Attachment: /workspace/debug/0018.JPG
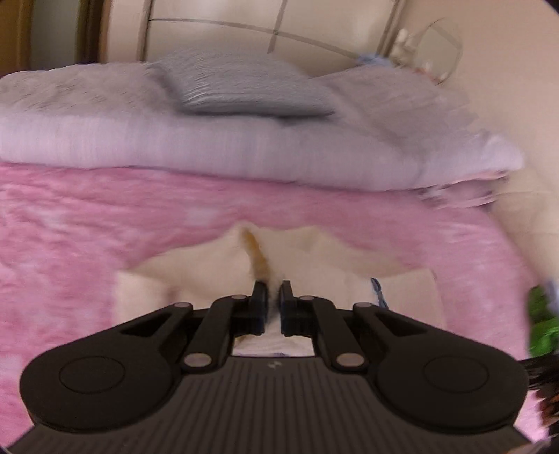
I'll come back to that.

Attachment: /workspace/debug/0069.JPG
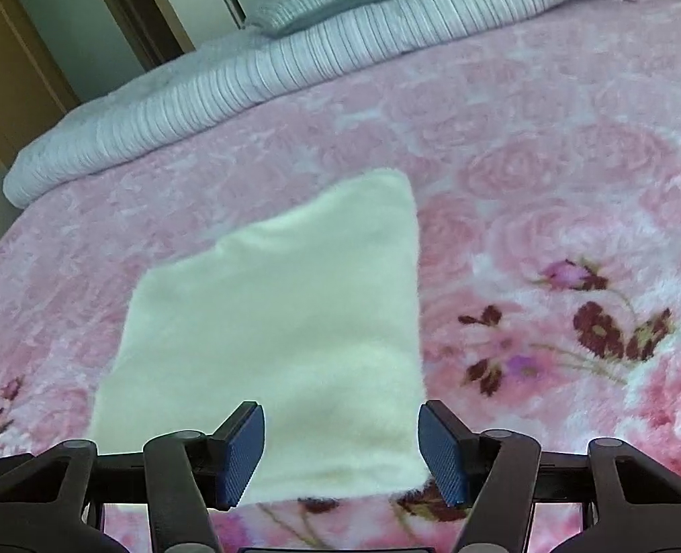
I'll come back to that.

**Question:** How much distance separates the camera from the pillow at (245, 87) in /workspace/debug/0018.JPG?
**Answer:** About 41.0 centimeters from the camera.

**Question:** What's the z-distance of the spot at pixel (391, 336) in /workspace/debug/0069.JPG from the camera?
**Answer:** 29.9 centimeters from the camera.

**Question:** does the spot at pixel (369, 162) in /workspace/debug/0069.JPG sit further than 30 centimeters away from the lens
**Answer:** Yes.

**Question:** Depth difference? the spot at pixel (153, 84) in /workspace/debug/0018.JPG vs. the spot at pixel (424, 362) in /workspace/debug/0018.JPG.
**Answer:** My estimate is 31.0 centimeters.

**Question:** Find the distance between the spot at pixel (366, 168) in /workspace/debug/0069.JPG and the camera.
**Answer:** Estimated at 56.6 centimeters.

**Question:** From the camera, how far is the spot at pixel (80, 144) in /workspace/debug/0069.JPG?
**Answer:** Roughly 96.3 centimeters from the viewpoint.

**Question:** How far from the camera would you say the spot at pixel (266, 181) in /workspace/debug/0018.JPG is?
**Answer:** 45.4 centimeters.

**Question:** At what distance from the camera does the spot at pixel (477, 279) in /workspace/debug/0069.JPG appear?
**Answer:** Roughly 33.7 centimeters.

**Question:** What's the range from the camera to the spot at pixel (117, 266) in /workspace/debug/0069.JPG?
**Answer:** Approximately 63.9 centimeters.

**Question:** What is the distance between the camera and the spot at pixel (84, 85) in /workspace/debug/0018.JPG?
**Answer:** Estimated at 30.4 centimeters.

